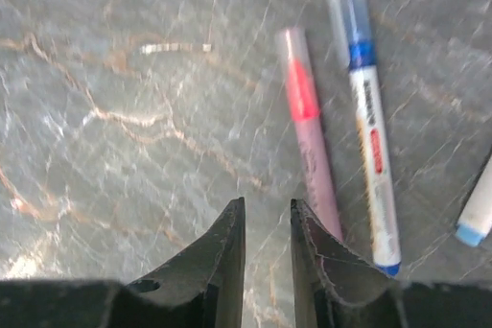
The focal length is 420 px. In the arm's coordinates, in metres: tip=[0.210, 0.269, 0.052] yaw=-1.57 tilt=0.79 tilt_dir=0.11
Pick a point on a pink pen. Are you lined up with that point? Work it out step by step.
Pink pen: at (291, 41)
Going straight down, the gripper lands at: (280, 186)
Offset right in the picture ≈ 0.005 m
Offset up in the picture ≈ 0.065 m
Picture right, in the arm's axes = (cos(yaw), sin(yaw)) = (cos(-1.57), sin(-1.57)) = (0.001, -1.000)
Picture up, in the arm's axes = (-sin(yaw), cos(yaw)) = (1.000, 0.001)
Move = offset right * picture right + offset up * picture up = 0.005 * (0.001, -1.000) + 0.065 * (1.000, 0.001) = (0.065, -0.005) m
Target = tip + move = (0.210, 0.269) + (0.065, -0.005) = (0.275, 0.264) m
Distance to move = sqrt(0.065^2 + (-0.005)^2) = 0.065 m
Lined up (within 0.02 m)? 0.065 >= 0.02, so no
